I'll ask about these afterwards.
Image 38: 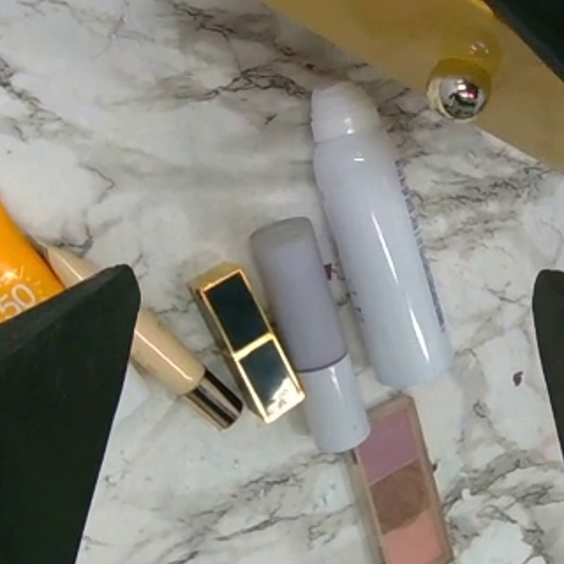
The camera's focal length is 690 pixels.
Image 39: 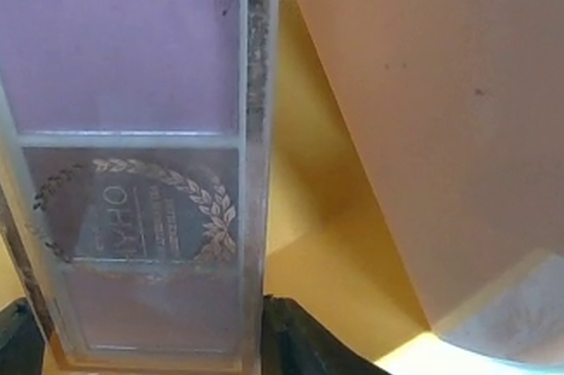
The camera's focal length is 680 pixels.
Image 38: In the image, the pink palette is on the right.
